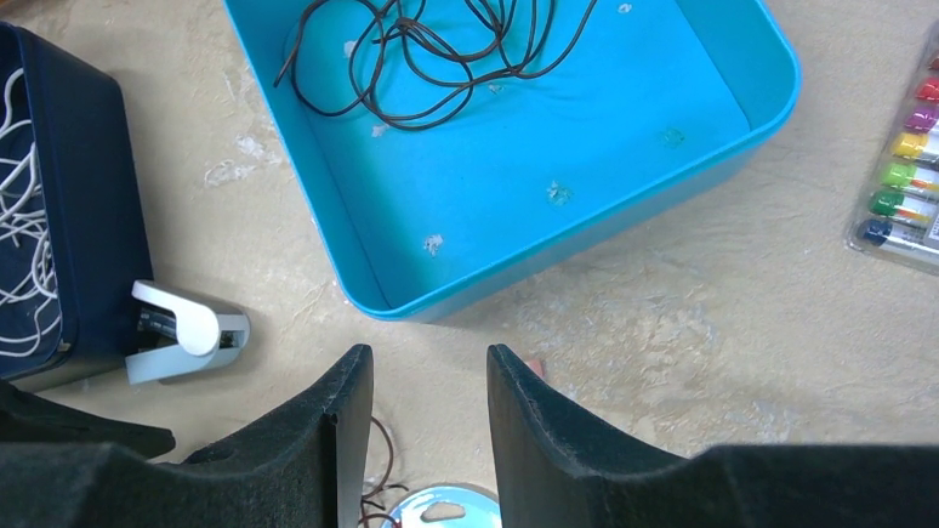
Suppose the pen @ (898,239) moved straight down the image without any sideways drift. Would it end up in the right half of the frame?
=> Yes.
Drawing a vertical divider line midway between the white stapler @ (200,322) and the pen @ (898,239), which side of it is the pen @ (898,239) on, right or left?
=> Right.
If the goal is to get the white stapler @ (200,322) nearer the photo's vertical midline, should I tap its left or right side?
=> Left.
